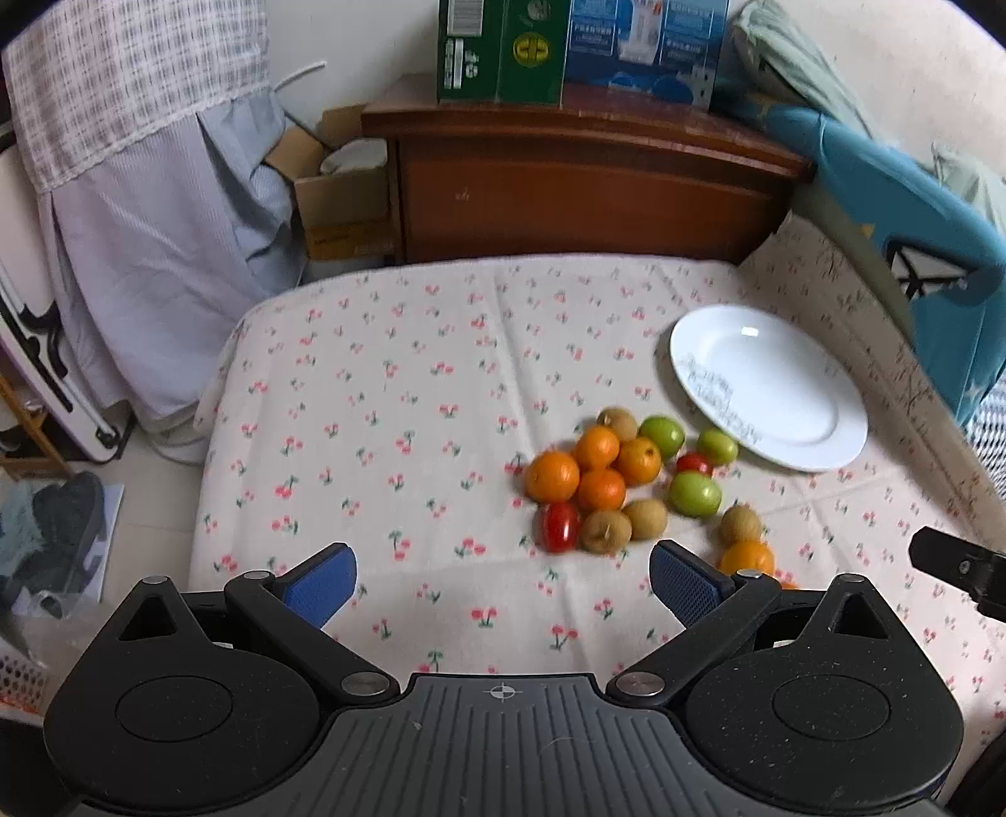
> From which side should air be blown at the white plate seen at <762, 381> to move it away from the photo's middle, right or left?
Left.
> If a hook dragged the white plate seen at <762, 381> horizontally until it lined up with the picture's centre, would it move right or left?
Left.
